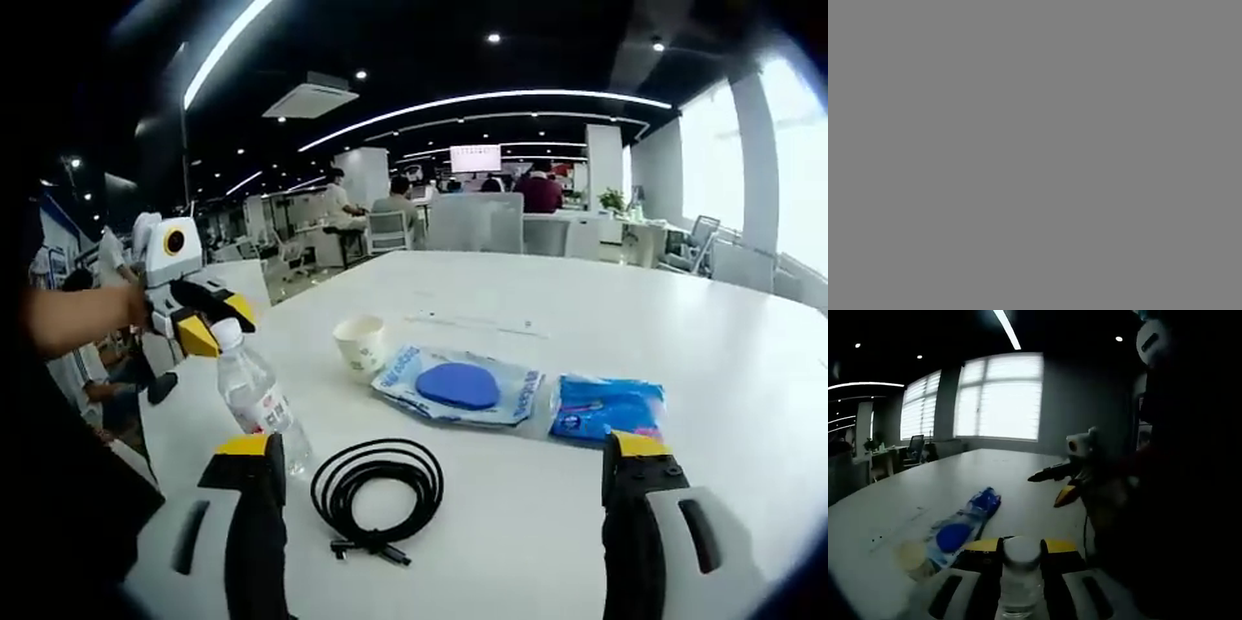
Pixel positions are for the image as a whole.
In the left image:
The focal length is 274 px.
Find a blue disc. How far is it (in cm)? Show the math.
Position in the image: (455, 386)
Edges: (418, 375), (500, 393)
Apparent size = √((500 - 418)² + (393 - 375)²) = 84 px
Actual size ≈ 11.3 cm
Depth = focal length · actual size / apparent size = 274 · 11.3 / 84 = 36.9 cm
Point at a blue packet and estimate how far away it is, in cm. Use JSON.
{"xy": [608, 407], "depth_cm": 25.0}
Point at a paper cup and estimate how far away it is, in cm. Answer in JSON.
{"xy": [359, 343], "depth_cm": 35.4}
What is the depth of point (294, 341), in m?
0.529
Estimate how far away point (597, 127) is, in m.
3.592
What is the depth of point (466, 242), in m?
1.237
